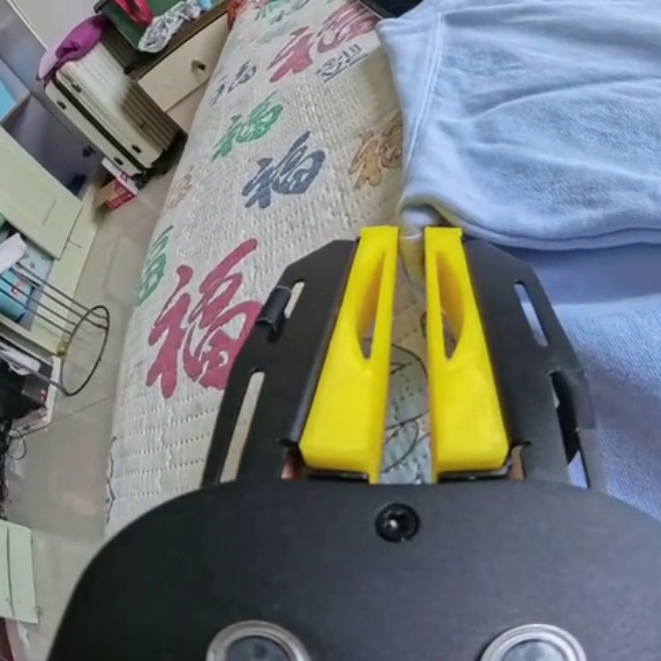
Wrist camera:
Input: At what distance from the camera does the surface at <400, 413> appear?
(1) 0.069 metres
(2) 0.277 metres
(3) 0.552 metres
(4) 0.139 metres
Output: (2)
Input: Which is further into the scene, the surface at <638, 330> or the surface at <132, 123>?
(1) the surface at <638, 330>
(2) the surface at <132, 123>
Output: (2)
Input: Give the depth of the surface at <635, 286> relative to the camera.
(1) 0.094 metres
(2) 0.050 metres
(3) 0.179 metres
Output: (3)
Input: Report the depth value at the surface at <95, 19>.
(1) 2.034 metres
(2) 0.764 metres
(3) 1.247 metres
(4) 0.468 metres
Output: (1)
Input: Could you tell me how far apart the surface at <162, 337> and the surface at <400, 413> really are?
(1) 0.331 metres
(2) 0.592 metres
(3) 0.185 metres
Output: (1)
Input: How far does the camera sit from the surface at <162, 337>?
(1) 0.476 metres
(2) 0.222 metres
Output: (1)
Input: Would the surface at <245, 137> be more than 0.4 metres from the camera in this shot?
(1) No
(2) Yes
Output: (2)
